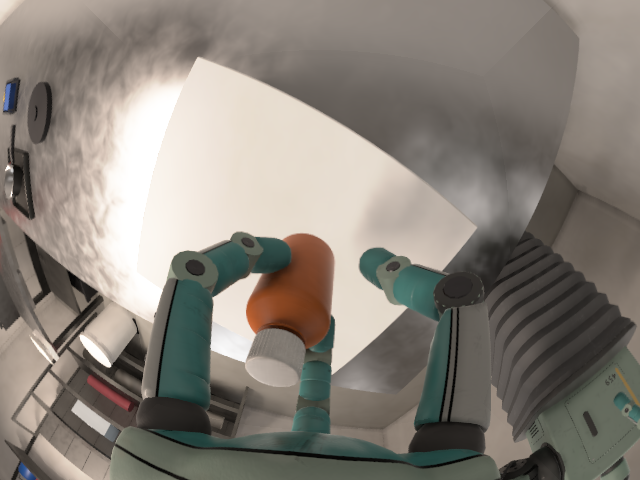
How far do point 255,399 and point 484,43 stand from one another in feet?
10.358

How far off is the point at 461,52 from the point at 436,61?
50 millimetres

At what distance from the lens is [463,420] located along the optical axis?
3.5 cm

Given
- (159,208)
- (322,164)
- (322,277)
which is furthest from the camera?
(159,208)

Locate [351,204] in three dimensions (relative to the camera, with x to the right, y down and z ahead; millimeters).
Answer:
(28, -31, 211)

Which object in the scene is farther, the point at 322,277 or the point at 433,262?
the point at 433,262

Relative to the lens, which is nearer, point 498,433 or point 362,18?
point 362,18

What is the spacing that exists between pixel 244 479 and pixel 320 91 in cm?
35.5

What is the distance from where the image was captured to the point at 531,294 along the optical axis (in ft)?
1.300

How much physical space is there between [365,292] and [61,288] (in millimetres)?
2920

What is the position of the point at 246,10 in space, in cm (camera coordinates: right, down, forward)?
(-10.9, -33.9, 23.0)

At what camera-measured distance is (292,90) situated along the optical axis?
0.945ft

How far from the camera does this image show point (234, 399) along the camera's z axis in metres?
2.375

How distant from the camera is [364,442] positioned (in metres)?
0.027

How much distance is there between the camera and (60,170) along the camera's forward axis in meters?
0.344

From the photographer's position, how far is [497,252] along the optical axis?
370 millimetres

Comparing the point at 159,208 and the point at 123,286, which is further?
the point at 123,286

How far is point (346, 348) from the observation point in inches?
11.46

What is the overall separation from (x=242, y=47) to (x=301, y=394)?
0.404 m

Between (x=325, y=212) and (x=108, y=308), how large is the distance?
276.2 centimetres

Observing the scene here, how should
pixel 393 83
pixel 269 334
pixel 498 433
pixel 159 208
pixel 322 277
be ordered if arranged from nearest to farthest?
1. pixel 269 334
2. pixel 322 277
3. pixel 159 208
4. pixel 393 83
5. pixel 498 433

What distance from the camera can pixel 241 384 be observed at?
7.131 ft

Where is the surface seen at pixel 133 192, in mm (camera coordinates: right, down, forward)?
(-360, -92, 364)
